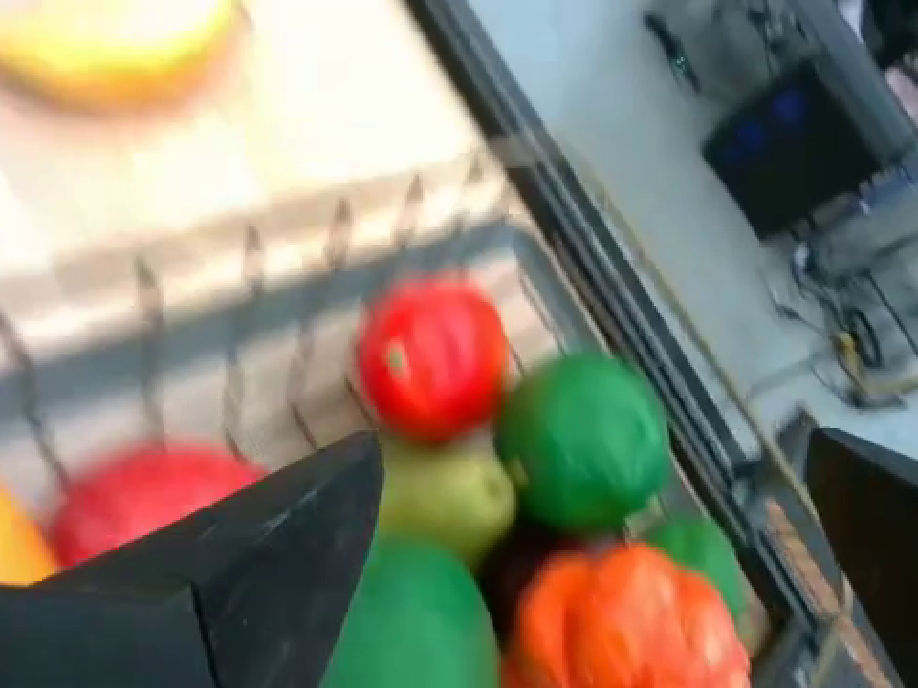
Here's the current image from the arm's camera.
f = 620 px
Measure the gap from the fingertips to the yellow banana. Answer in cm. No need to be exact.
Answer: 28 centimetres
